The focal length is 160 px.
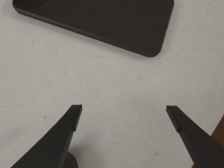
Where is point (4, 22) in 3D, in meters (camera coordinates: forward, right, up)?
(0.162, -0.108, 0.061)

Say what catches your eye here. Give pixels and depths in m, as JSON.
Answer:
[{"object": "phone", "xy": [101, 11], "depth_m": 0.162}]

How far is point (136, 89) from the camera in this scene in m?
0.153

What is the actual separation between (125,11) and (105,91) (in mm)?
83

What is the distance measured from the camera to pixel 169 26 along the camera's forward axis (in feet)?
0.562

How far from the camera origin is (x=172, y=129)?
145mm

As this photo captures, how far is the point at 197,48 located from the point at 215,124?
7.6 cm

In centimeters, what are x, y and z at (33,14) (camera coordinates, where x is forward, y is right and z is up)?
(15.7, -7.6, 6.7)

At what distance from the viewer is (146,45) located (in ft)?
0.509

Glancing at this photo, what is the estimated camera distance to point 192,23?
0.570ft

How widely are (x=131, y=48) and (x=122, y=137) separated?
0.083 meters

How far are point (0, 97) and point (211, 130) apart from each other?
194 millimetres

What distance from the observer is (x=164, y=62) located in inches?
6.33

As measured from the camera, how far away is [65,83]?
150mm

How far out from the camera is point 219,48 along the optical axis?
168mm
